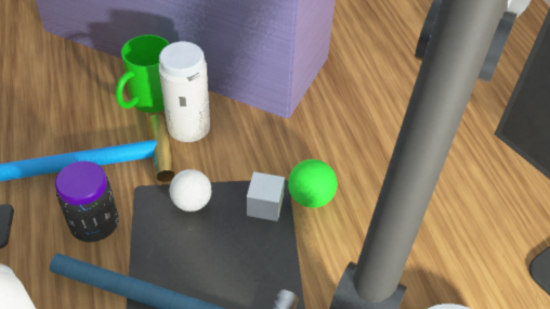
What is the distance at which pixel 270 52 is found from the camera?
912 millimetres

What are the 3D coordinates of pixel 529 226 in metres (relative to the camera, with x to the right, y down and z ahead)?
(0.349, 0.098, 0.882)

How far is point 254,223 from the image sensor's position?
2.849ft

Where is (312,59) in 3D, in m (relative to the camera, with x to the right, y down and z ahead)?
(0.058, -0.149, 1.001)

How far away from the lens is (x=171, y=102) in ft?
2.932

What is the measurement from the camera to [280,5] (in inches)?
33.20

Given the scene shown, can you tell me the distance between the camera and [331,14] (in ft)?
3.332

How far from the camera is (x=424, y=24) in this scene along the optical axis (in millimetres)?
507

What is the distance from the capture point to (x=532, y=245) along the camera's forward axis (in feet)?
2.827

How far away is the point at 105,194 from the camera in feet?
2.601

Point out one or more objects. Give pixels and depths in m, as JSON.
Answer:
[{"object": "ball", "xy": [312, 183], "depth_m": 0.841}]
